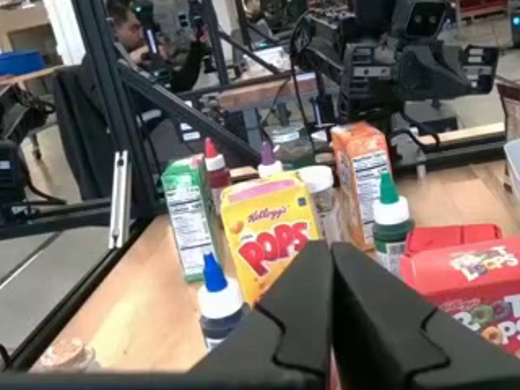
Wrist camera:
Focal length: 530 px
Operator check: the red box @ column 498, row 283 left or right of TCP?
right

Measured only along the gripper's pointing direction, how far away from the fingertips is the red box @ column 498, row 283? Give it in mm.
110

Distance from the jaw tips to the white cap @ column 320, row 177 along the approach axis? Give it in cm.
35.6

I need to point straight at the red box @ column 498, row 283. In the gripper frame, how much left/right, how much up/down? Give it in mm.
right: 86, then down: 74

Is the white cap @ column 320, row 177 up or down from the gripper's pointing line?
down

